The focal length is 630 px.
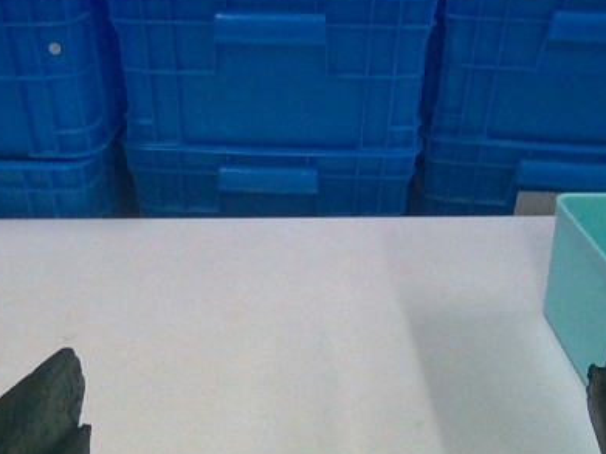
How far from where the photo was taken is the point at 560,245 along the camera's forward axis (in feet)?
1.49

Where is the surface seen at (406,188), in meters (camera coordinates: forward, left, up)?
(0.671, -0.110, 0.042)

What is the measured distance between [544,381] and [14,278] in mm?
428

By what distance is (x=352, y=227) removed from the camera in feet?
2.00

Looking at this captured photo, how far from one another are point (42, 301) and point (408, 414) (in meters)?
0.30

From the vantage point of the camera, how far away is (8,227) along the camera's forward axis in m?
0.60

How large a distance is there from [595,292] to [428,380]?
0.406 feet

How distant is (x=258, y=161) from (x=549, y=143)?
0.31m

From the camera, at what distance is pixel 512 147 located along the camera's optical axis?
2.193 feet

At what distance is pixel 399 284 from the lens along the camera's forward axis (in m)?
0.53

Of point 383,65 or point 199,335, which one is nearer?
point 199,335

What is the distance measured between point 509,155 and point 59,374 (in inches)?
25.36

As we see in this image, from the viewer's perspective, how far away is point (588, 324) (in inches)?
16.57

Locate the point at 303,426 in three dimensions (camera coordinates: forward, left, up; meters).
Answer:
(0.399, 0.000, -0.127)

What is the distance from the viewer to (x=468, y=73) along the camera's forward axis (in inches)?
25.05

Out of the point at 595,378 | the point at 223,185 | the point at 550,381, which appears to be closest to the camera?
the point at 595,378

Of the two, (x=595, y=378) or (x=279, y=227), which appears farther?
(x=279, y=227)

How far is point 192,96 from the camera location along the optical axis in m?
0.61

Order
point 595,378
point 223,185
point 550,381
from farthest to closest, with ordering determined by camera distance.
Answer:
point 223,185 → point 550,381 → point 595,378

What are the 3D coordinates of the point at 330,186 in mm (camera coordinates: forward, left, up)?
(657, -29, 42)

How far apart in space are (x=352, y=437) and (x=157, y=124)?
377 mm

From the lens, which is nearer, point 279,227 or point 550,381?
point 550,381

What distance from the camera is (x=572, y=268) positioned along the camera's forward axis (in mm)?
436
